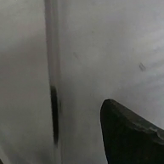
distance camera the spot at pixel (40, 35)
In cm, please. 15 centimeters
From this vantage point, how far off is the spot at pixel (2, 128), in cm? 16 centimeters
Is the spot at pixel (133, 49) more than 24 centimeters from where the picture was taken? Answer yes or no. no
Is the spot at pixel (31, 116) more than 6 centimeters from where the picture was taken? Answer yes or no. yes
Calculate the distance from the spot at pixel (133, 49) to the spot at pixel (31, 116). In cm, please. 6 centimeters
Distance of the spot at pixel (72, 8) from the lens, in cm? 14 centimeters
